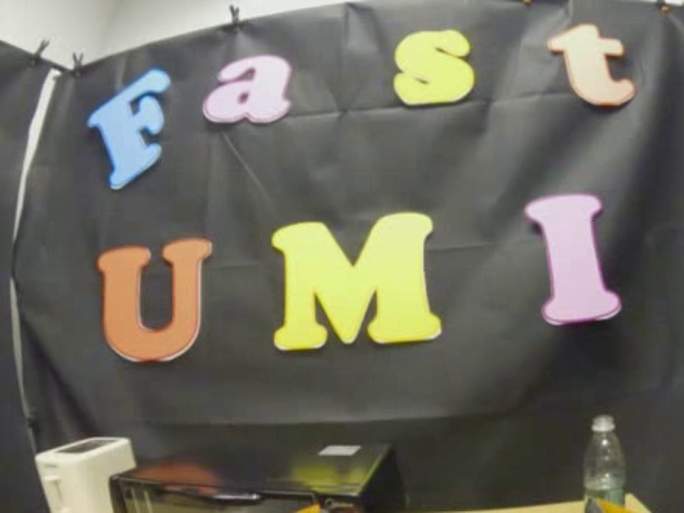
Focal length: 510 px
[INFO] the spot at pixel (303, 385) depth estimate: 1.022 metres
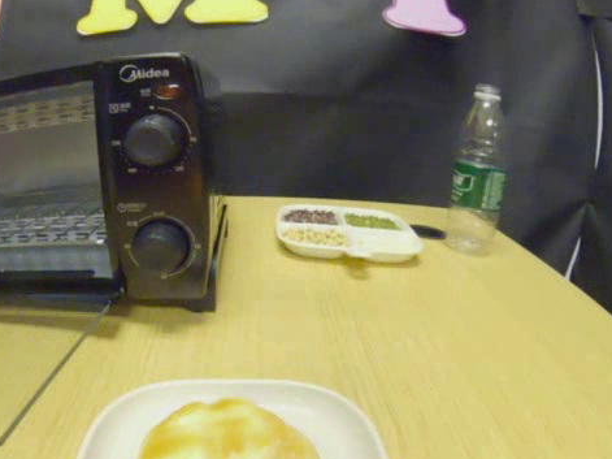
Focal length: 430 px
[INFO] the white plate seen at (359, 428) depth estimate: 0.182 metres
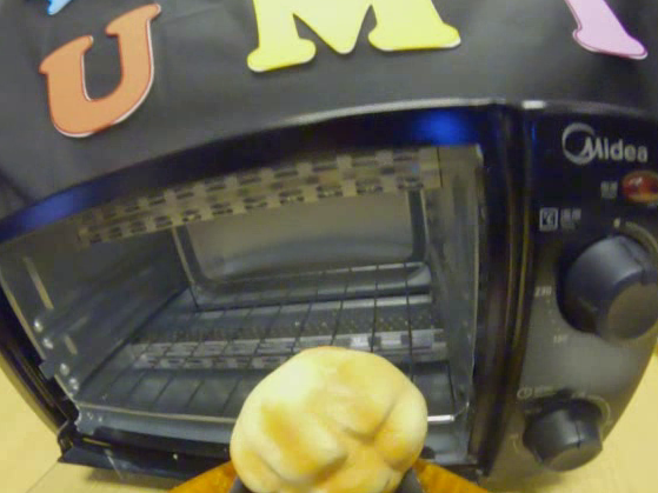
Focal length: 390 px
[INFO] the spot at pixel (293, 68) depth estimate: 0.587 metres
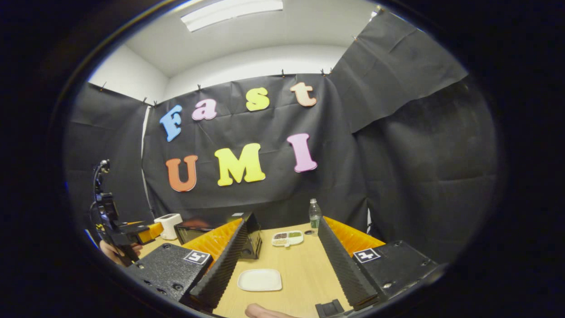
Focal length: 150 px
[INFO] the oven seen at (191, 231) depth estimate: 0.437 metres
